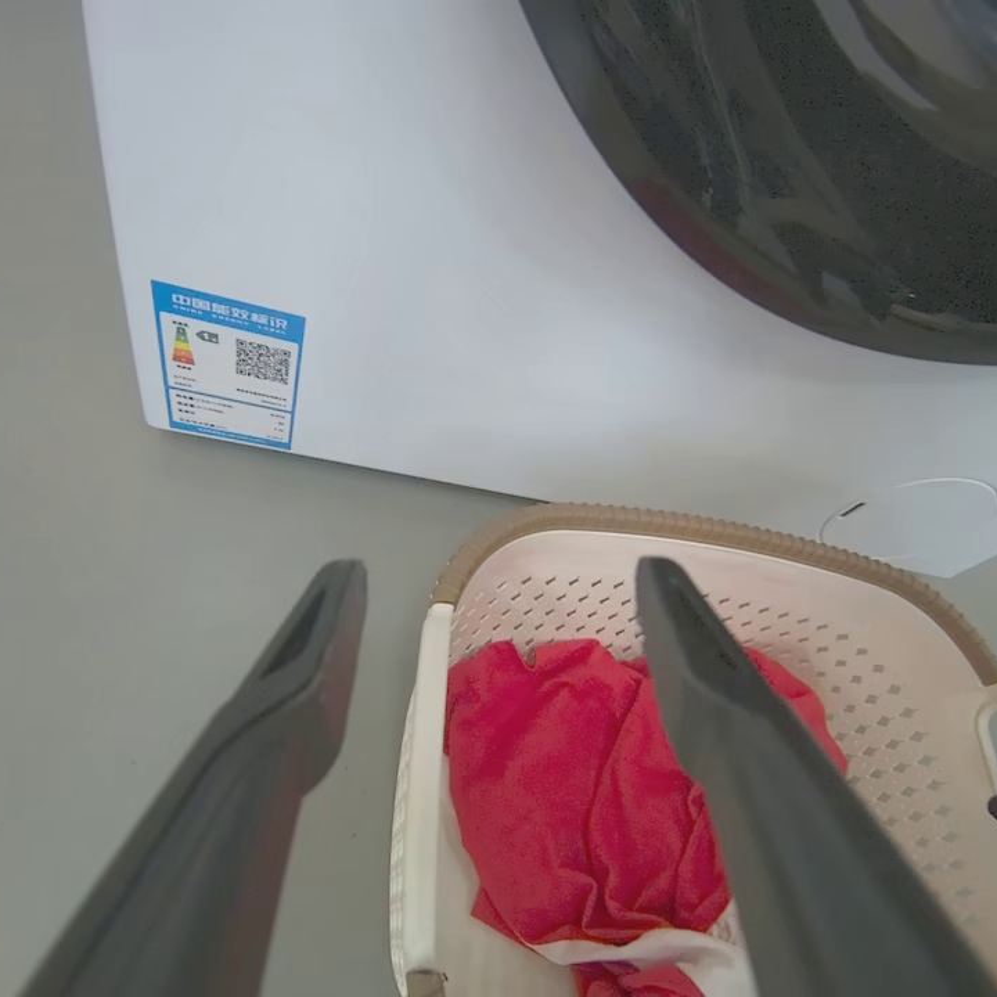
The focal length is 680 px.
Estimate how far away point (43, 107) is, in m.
0.496
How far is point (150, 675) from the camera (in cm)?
35.6
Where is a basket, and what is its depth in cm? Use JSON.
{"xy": [849, 621], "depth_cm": 38.3}
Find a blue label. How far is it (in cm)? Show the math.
Location: (227, 341)
Edges: (160, 354), (298, 380)
Apparent size = sqrt((298 - 160)^2 + (380 - 354)^2) = 140 px
True size: about 7.4 cm
Distance from the camera = focal length * true size / apparent size = 680 * 7.4 / 140 = 35.9 cm
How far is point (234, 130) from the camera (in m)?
0.269
